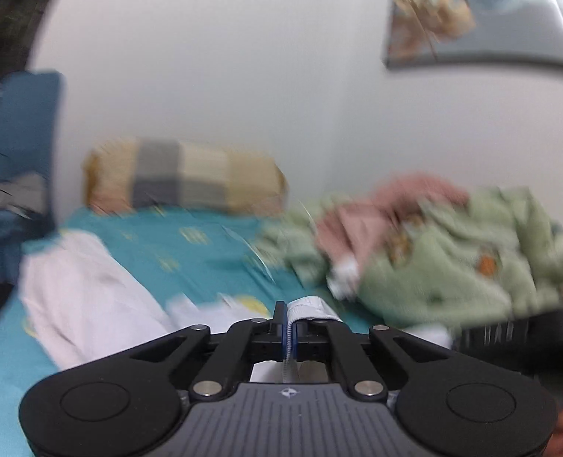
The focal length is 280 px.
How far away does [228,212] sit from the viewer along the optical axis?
924 millimetres

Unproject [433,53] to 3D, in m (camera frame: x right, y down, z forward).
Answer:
(0.552, -0.659, 0.750)

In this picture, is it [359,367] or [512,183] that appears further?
[512,183]

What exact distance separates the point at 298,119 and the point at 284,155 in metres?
0.199

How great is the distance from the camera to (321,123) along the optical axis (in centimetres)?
133.1

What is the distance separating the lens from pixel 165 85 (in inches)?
38.81

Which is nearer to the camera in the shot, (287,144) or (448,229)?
(448,229)

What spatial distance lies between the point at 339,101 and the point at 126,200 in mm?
1121

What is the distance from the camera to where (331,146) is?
4.570 ft

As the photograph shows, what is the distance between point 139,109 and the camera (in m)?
0.974

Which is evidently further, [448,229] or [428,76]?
[428,76]

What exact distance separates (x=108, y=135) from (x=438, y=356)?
1.256 metres

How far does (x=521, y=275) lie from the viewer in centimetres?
32.6

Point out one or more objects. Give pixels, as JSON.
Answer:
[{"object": "garment", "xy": [309, 308]}]

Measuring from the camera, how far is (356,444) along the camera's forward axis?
4.0cm

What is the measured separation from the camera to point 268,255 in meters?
0.716

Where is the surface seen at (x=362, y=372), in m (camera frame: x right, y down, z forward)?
(0.022, 0.039, 0.065)

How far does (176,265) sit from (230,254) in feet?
0.480
